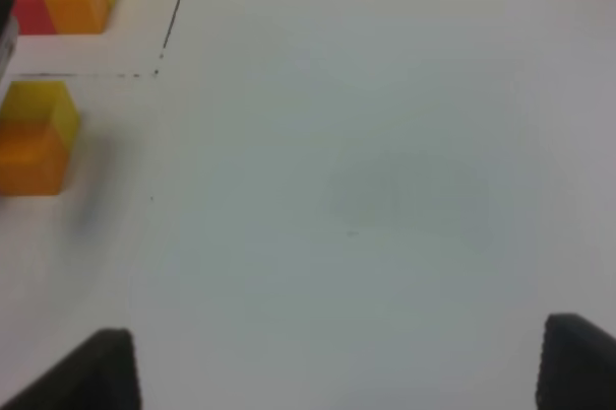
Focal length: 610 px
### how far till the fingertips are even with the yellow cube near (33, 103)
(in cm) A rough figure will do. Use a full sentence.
Depth-wise, along the approach, the yellow cube near (33, 103) lies in front of the fingers by 35 cm.

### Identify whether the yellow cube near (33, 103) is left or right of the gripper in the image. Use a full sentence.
For alignment with the yellow cube near (33, 103), the direction of travel is left.

